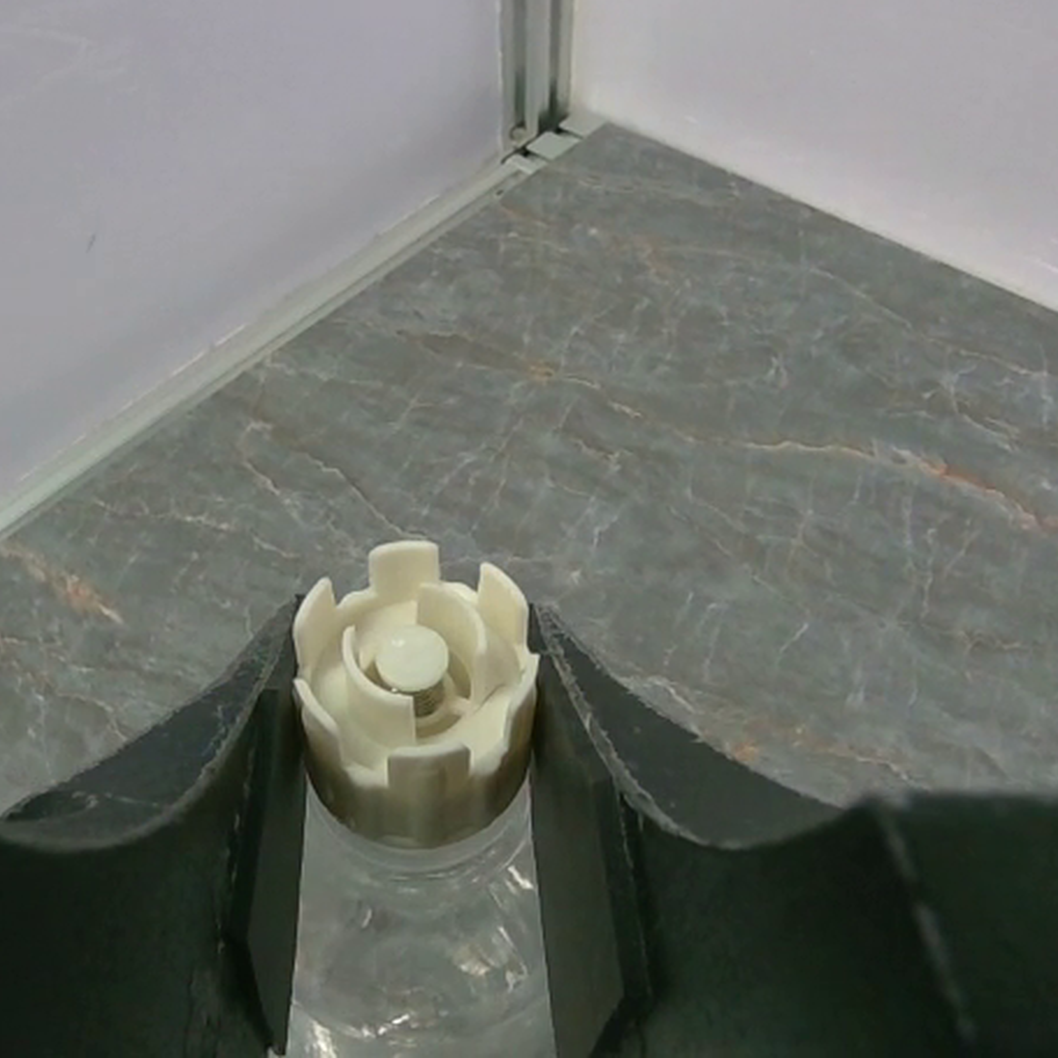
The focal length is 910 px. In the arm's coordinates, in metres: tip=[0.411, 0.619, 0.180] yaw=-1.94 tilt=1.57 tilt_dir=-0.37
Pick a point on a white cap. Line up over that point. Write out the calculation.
White cap: pixel (416, 687)
Spot straight below the gripper: (459, 911)
Offset right in the picture ≈ 0.001 m
Offset up in the picture ≈ -0.025 m (measured parallel to the ground, though from here the point appears above the landing spot)
Picture right, in the arm's axes = (cos(yaw), sin(yaw)) = (cos(-1.94), sin(-1.94)) = (-0.361, -0.933)
Picture up, in the arm's axes = (-sin(yaw), cos(yaw)) = (0.933, -0.361)
Move = offset right · picture right + offset up · picture up = 0.001 · (-0.361, -0.933) + (-0.025) · (0.933, -0.361) = (-0.024, 0.008) m
New position = tip + move = (0.411, 0.619) + (-0.024, 0.008) = (0.387, 0.627) m
Length of the move = √((-0.024)² + 0.008²) = 0.025 m
Lined up before moving (within 0.02 m)? 0.025 ≥ 0.02, so no
